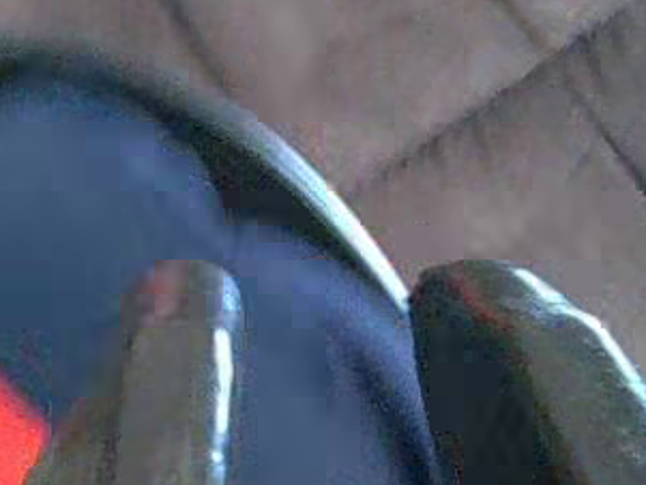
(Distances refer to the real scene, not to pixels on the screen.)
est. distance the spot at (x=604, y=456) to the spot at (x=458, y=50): 89.3 centimetres
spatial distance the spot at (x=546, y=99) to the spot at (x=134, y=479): 98.3 centimetres
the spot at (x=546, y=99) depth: 99.6 centimetres
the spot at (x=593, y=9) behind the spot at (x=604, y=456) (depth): 90.0 centimetres
